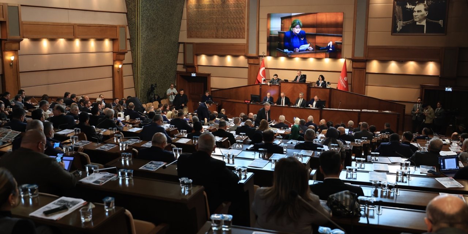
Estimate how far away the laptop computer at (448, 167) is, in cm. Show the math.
Opposite edges: (448, 155), (448, 176)
True size ≈ 24.7 cm
Size in the image = 176 - 155 = 21 px
Focal length ≈ 420 px
Distance = focal length × true size / size in the image = 420 × 24.7 / 21 = 494.0 cm
